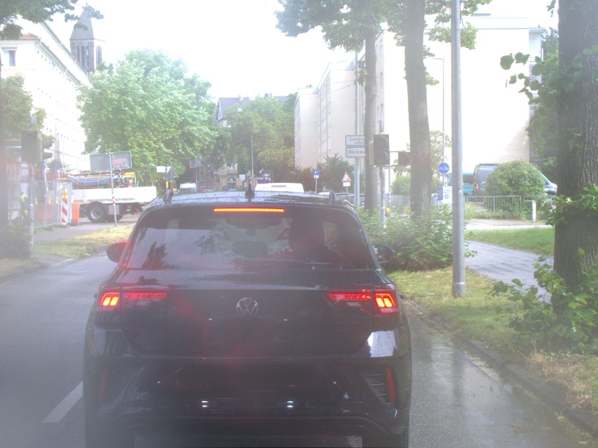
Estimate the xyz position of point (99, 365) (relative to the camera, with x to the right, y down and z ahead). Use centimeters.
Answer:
(-99, 70, 638)

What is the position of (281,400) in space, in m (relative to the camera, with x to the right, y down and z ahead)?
(-0.09, 0.86, 6.26)

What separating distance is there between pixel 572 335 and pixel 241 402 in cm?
528

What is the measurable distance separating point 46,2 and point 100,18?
43.6 inches

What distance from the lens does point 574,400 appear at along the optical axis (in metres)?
9.17

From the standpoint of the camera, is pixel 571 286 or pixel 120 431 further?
pixel 571 286

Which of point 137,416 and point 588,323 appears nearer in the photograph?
point 137,416

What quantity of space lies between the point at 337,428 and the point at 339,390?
409 mm

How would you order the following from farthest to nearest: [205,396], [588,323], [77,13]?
[77,13]
[588,323]
[205,396]

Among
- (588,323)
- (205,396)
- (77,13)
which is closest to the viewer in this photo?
(205,396)

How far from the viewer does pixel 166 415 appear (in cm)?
637

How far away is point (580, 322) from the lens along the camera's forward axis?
36.2 ft

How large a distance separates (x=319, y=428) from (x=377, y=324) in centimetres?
61

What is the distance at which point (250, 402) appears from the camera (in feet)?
20.9

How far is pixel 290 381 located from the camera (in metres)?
6.31

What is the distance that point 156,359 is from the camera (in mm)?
6399

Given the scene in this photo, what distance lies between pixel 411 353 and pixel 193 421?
1143 mm

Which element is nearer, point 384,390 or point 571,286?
point 384,390

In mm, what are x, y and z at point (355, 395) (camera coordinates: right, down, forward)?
(284, 847, 6378)

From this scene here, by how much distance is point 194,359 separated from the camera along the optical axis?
6382 mm

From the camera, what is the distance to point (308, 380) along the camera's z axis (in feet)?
20.8

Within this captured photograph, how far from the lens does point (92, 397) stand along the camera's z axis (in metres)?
6.35

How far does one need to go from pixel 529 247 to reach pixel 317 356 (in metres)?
25.9
